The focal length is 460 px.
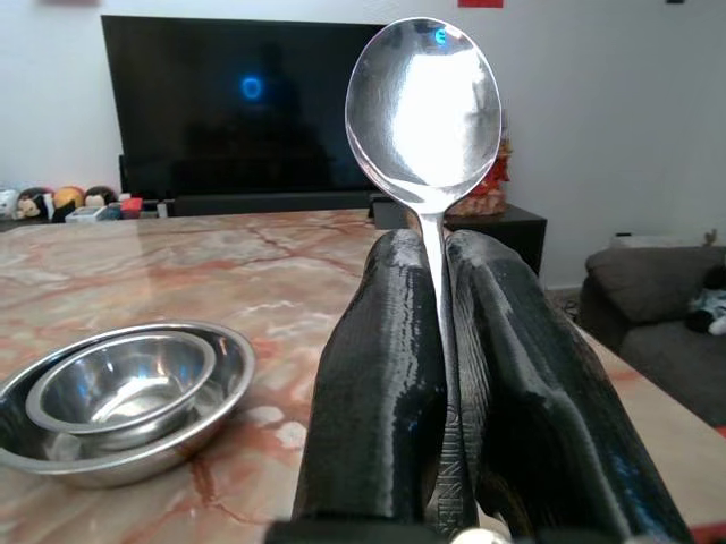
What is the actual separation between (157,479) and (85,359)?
122mm

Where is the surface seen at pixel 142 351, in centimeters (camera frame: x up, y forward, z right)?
(-6.8, 37.4, -18.1)

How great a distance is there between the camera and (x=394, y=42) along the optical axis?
0.121m

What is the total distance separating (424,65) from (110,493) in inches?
12.26

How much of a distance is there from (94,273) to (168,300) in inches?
7.46

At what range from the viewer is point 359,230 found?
895 millimetres

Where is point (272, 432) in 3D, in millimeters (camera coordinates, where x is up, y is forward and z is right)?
(-122, 339, -67)

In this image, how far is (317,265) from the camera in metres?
0.697

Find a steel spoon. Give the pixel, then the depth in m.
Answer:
(424, 103), 0.119 m

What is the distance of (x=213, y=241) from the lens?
83.2cm

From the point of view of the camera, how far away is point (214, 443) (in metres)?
0.328

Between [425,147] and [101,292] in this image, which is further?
[101,292]

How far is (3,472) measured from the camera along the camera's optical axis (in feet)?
1.004

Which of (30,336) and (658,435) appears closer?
(658,435)

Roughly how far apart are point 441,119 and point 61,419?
0.333 meters

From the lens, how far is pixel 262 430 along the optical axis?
0.341 m

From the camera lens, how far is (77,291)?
61.2 cm

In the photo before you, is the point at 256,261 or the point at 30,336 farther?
the point at 256,261
